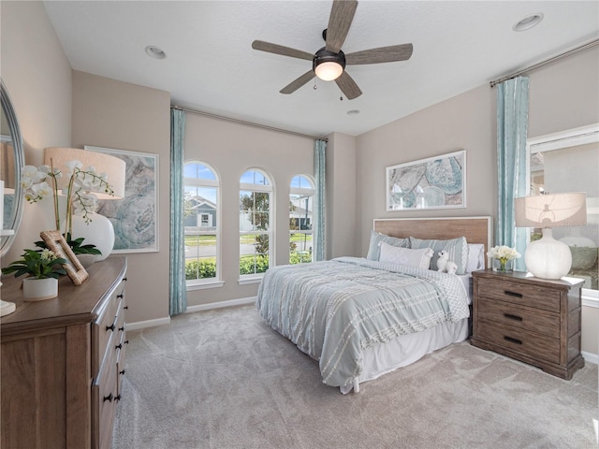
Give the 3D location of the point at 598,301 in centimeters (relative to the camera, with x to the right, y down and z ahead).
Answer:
(279, 72, 250)

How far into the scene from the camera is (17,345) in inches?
33.0

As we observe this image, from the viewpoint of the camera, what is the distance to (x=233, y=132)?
4.31 metres

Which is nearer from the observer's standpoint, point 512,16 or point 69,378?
point 69,378

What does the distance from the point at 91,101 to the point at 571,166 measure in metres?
5.26

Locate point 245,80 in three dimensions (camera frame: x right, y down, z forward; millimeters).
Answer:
(-648, -1729, 3219)

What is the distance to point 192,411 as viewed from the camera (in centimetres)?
188

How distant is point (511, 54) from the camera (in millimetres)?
2742

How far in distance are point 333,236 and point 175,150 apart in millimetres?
2982

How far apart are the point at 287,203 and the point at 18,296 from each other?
3932mm

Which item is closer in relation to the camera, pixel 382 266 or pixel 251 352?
pixel 251 352

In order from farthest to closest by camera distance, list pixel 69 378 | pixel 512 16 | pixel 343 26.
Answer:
pixel 512 16, pixel 343 26, pixel 69 378

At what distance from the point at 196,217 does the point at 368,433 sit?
3506mm

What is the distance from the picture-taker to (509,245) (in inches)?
118

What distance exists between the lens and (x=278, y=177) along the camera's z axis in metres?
4.75

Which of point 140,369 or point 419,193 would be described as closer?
point 140,369

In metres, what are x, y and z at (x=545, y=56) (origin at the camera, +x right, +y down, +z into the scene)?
(2.54, -1.74, 2.77)

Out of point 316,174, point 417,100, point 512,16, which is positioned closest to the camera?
point 512,16

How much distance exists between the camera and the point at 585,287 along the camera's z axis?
8.61ft

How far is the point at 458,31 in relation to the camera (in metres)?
2.38

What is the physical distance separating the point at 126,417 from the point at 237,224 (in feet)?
9.37

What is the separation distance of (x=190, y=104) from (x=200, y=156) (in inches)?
28.9

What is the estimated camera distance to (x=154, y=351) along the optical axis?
8.97ft
